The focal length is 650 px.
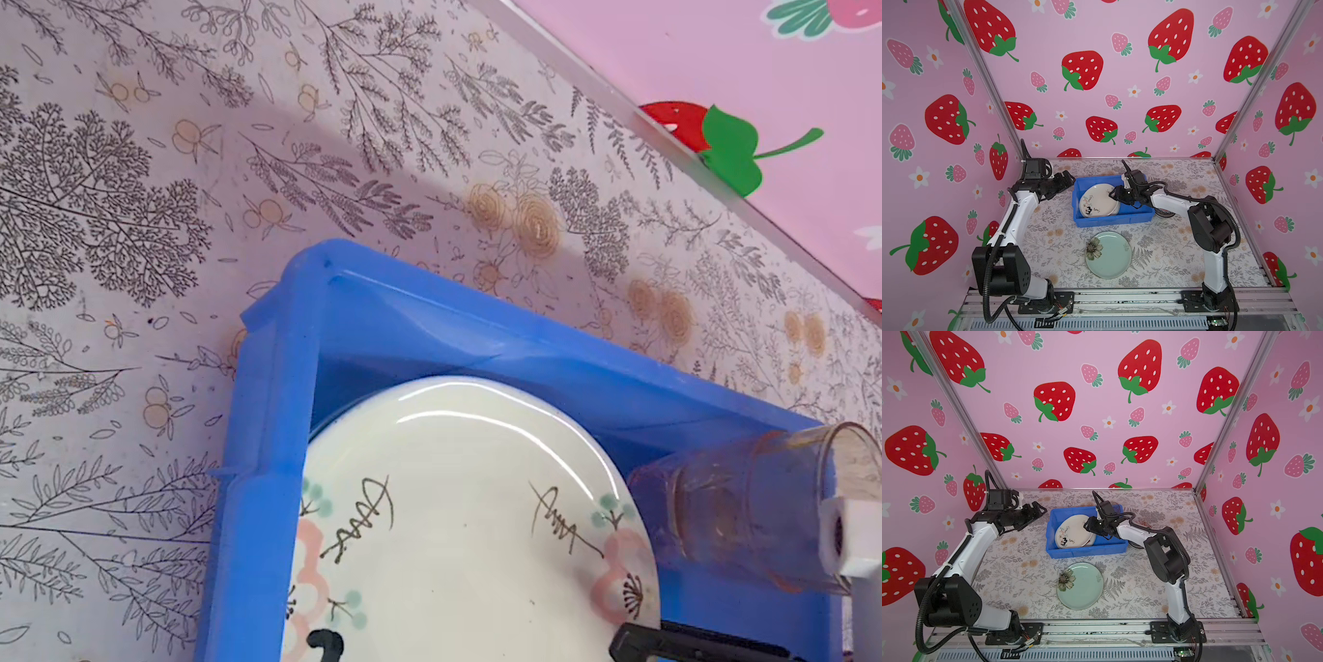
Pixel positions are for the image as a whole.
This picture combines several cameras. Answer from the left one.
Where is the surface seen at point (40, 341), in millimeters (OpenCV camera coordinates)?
(-158, 5, 248)

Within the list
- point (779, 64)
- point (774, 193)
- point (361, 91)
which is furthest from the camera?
point (774, 193)

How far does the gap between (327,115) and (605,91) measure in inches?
9.77

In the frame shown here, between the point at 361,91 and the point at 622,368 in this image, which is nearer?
the point at 622,368

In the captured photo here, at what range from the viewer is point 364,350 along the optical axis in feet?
0.999

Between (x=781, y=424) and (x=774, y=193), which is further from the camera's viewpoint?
(x=774, y=193)

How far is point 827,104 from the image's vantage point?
52.0 cm

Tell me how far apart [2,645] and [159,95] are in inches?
8.73

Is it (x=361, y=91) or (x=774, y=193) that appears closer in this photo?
(x=361, y=91)

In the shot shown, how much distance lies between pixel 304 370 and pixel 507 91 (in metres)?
0.285

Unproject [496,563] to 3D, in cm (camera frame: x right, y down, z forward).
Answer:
(2.6, 10.9, 31.4)

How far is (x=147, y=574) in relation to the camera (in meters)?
0.254

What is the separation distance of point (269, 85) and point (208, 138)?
1.74 inches

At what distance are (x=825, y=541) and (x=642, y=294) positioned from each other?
214 mm

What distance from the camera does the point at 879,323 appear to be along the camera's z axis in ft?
2.452

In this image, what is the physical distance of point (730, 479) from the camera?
1.170 ft

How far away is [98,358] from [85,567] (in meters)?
0.079

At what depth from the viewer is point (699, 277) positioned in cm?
53.3

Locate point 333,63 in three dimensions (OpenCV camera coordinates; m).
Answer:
(-0.059, -0.129, 0.355)

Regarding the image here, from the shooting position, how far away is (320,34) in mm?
354

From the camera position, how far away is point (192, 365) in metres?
0.281

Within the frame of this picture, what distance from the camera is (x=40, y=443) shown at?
24.0cm

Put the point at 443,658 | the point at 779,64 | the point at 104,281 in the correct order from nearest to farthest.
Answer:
the point at 104,281 < the point at 443,658 < the point at 779,64
